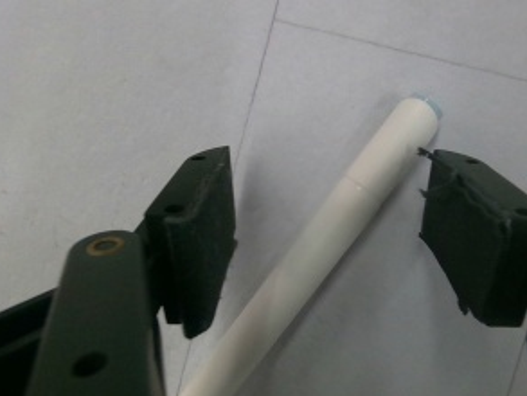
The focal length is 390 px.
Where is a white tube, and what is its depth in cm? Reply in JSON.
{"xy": [378, 168], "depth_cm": 10.2}
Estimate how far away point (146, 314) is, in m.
0.06
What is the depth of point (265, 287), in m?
0.11
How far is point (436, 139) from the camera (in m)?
0.11
